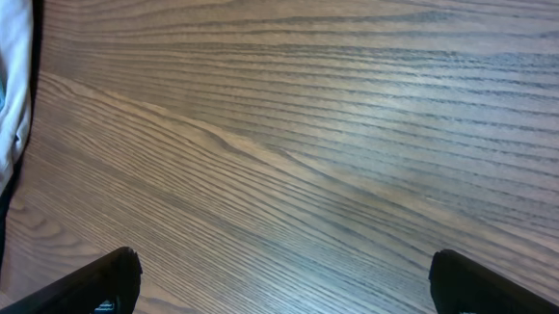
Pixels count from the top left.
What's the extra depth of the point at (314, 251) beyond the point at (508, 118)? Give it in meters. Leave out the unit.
0.052
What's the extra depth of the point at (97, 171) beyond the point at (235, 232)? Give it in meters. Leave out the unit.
0.061
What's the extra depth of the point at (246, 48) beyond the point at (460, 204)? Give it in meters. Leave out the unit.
0.055
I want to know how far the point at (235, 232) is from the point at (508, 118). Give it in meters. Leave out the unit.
0.212
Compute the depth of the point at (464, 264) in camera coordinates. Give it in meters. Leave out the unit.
0.080
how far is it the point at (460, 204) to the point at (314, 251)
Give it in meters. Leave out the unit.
0.106
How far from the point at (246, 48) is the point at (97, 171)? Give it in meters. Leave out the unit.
0.205
